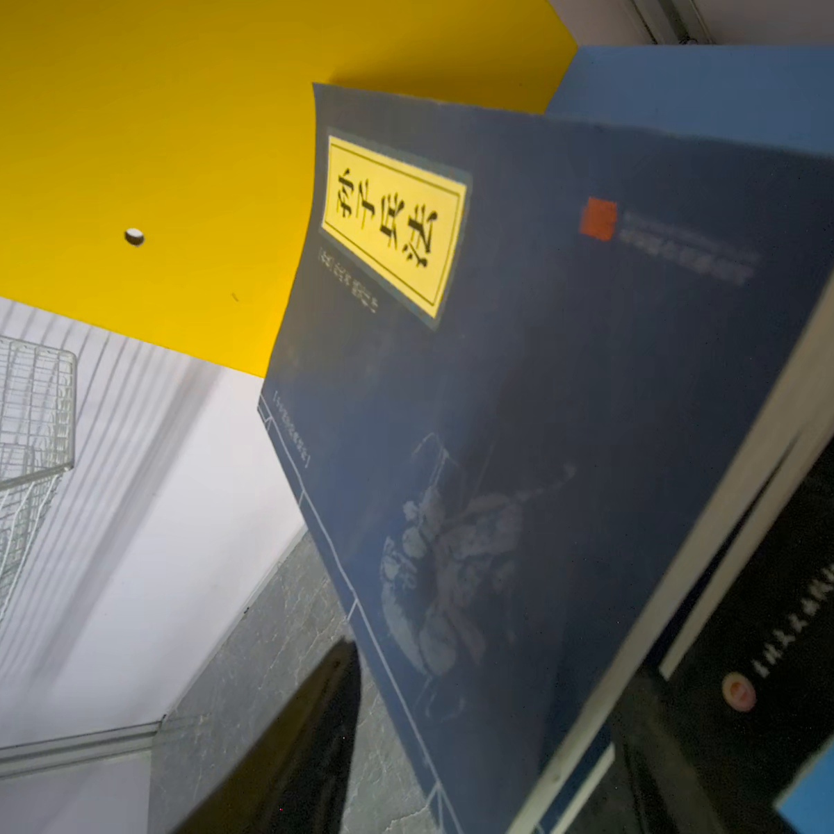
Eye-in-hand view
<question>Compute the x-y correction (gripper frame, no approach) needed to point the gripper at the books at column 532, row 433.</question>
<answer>1.1 centimeters right / 3.9 centimeters up</answer>
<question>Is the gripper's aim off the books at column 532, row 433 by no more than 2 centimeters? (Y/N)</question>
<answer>N</answer>
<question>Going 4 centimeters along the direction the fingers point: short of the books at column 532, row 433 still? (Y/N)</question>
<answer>N</answer>
